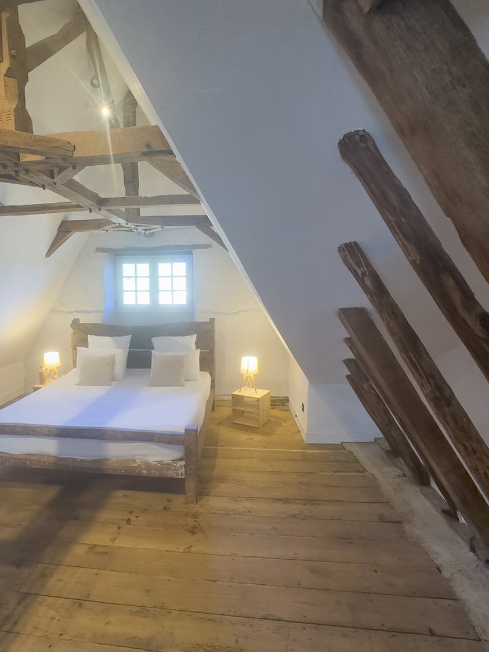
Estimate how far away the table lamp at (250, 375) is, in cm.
402.3
